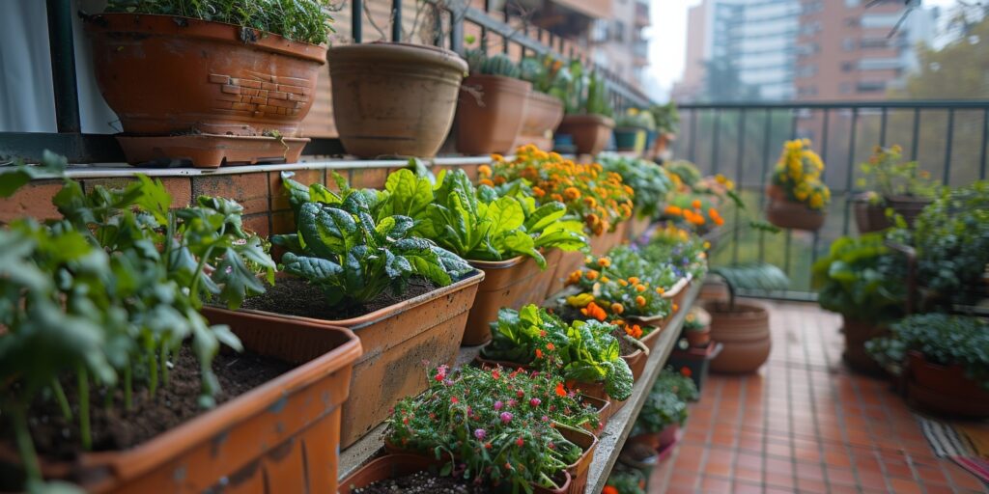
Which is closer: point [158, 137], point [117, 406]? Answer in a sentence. Point [117, 406] is the nearer one.
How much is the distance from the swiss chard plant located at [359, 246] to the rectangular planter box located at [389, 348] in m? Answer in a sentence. It comes to 0.147 m.
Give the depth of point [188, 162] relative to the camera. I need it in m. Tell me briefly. Looks like 1.163 m.
